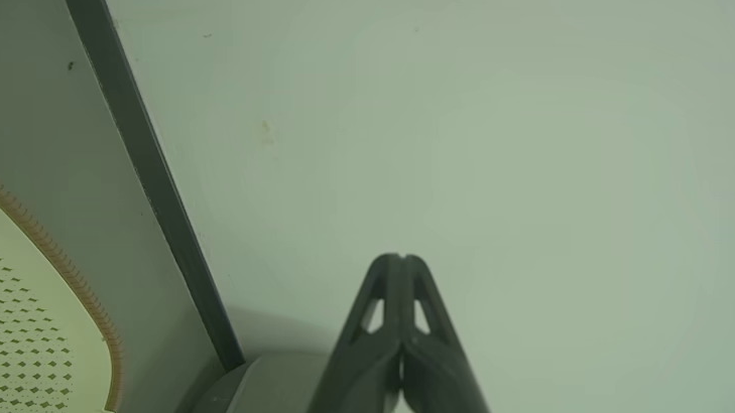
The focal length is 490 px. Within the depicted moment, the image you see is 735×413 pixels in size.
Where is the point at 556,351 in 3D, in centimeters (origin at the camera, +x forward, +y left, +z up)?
(75.8, -30.6, -23.3)

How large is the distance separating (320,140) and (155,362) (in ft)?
1.436

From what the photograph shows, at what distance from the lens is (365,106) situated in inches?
25.32

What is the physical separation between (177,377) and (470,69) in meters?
0.665

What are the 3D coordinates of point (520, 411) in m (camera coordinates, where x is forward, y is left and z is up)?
(0.824, -0.273, -0.363)

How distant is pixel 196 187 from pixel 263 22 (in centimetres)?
25.7

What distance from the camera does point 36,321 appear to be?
1.446 feet

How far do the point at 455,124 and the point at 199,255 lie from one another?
446mm

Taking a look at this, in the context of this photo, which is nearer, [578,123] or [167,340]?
[578,123]

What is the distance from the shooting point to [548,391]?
79.3 centimetres

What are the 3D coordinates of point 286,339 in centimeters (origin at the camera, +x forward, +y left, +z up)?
(83.8, 13.7, -23.1)

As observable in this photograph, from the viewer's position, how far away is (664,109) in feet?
1.883

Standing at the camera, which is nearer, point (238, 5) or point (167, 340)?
point (238, 5)

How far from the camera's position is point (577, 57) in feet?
1.898

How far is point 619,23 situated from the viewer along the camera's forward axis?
554 mm

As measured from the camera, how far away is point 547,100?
23.85 inches

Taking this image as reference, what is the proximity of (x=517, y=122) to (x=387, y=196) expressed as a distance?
0.656ft

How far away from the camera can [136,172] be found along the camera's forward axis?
2.424 feet

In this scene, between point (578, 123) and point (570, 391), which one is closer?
point (578, 123)

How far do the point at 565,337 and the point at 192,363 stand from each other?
2.073 ft

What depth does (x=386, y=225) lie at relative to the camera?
0.714 m
